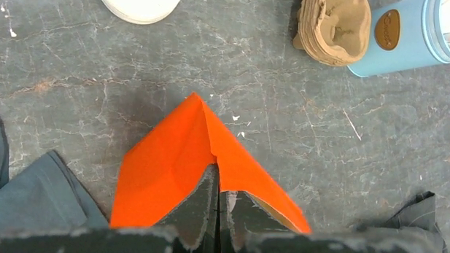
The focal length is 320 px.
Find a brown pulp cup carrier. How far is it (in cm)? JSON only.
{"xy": [333, 14], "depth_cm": 47.1}
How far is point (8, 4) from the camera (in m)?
0.308
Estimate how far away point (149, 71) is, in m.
0.375
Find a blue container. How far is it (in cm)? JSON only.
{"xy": [421, 50], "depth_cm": 42.3}
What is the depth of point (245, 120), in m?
0.438
